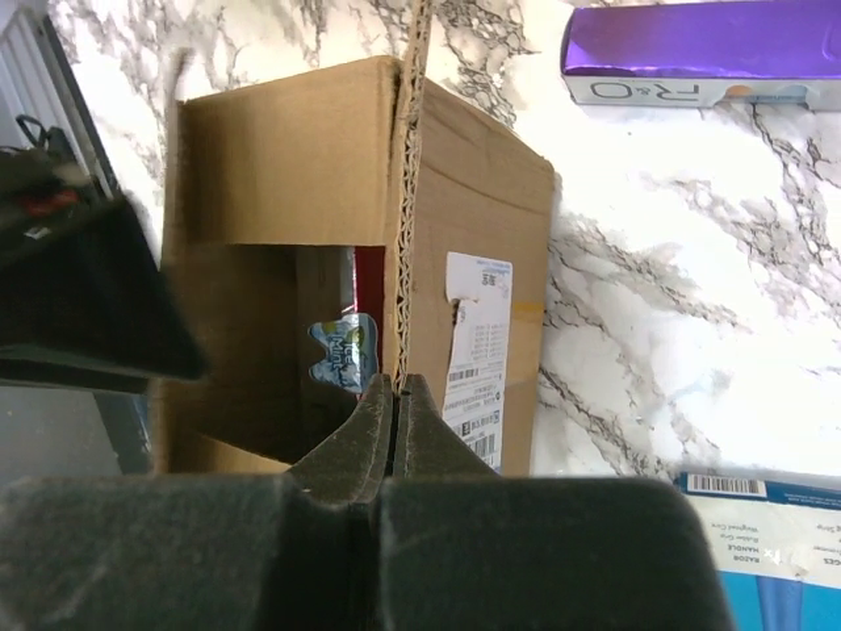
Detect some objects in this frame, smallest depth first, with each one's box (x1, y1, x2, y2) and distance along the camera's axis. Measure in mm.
purple box: [561, 0, 841, 110], 268 mm
blue and white box: [678, 473, 841, 631], 269 mm

